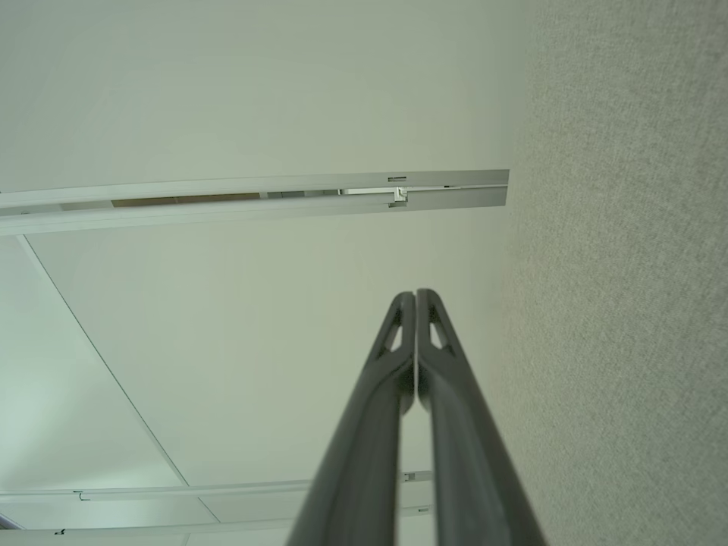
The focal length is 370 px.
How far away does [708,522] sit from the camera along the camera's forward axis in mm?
141

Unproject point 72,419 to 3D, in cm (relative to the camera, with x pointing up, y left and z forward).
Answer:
(-41.3, 81.6, 111.8)

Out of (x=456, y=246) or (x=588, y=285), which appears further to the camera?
(x=456, y=246)

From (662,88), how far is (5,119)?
0.97 meters

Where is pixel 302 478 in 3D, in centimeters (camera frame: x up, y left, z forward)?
(-67.5, 19.6, 125.5)

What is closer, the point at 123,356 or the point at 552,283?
the point at 552,283

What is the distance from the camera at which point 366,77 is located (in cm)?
62.7

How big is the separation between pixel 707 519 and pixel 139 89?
2.794ft

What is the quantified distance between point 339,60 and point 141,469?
1.33 metres

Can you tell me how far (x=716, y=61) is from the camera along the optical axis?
0.13 meters

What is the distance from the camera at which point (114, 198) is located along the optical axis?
77.5cm

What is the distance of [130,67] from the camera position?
647mm

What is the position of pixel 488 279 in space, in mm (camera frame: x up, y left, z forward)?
(-15, -282, 818)

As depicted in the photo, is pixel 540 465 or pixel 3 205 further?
pixel 3 205

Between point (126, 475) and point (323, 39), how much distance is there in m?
1.41

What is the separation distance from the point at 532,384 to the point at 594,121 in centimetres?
22.4

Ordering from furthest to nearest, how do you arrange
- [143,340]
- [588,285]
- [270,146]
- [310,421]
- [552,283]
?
[310,421] > [143,340] > [270,146] > [552,283] > [588,285]

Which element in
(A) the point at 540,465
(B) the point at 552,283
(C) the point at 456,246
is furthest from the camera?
(C) the point at 456,246

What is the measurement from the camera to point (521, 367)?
355mm

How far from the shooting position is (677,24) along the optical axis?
14.4 cm

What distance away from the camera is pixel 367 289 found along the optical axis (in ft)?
2.80

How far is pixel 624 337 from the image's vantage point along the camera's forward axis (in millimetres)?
191

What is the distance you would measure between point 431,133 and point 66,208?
28.99 inches
